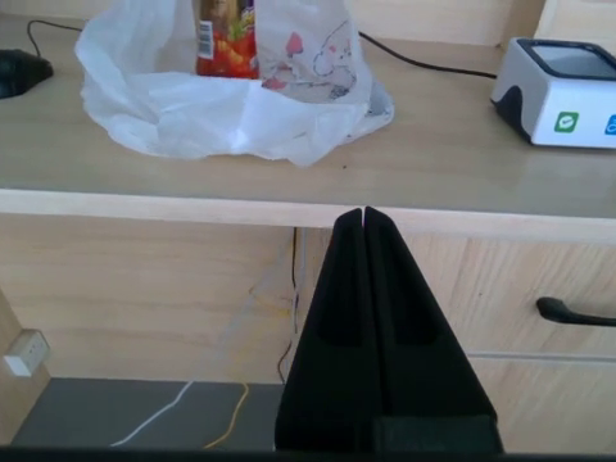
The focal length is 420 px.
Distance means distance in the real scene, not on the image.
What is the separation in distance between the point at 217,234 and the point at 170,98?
641mm

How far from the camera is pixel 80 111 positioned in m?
0.387

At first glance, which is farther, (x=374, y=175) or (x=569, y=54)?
(x=569, y=54)

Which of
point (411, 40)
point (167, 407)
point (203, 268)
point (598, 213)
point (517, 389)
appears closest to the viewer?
point (598, 213)

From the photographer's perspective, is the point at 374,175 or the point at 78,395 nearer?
the point at 374,175

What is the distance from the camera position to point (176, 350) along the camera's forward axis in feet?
3.613

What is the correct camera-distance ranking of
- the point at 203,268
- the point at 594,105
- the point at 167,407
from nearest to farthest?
the point at 594,105 < the point at 203,268 < the point at 167,407

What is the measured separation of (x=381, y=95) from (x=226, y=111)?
0.183 metres

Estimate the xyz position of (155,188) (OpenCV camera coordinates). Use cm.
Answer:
(-10.5, -2.9, 29.2)

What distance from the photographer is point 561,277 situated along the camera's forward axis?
321 mm

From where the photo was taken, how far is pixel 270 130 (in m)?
0.251

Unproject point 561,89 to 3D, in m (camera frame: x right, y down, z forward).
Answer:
(0.208, -0.116, 0.334)

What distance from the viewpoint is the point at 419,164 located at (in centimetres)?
31.9

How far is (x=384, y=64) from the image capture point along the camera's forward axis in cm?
50.3

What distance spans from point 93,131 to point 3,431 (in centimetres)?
102.7

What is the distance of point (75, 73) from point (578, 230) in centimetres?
50.2

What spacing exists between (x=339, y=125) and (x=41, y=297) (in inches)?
39.20

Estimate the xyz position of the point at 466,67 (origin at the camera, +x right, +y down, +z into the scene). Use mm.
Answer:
(197, -204, 516)

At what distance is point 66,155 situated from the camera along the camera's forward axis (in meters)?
0.323

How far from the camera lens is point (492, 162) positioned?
32.7 centimetres

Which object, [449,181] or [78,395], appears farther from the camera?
[78,395]

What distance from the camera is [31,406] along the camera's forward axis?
1102 mm

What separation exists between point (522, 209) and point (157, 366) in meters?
1.100
